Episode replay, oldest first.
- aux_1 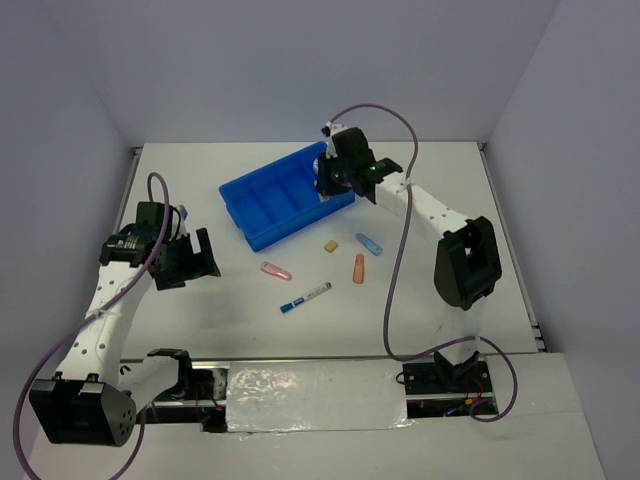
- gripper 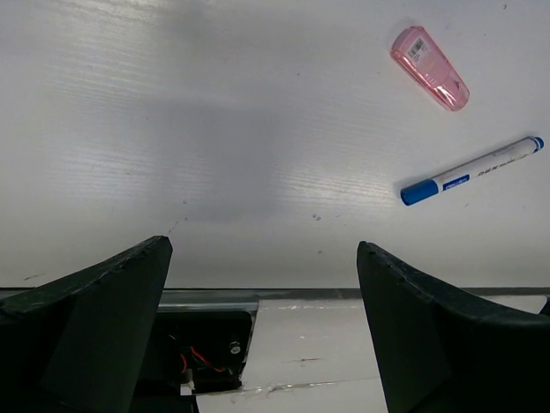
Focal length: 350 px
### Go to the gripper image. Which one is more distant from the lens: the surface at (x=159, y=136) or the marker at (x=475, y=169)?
The marker at (x=475, y=169)

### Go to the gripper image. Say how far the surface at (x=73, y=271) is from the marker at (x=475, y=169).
36.8cm

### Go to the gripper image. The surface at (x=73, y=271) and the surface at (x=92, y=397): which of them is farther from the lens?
The surface at (x=73, y=271)

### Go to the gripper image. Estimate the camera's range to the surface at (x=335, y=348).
41.0cm

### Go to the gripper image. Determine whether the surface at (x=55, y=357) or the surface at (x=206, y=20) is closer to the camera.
The surface at (x=55, y=357)

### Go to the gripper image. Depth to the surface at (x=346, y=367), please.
43.6cm

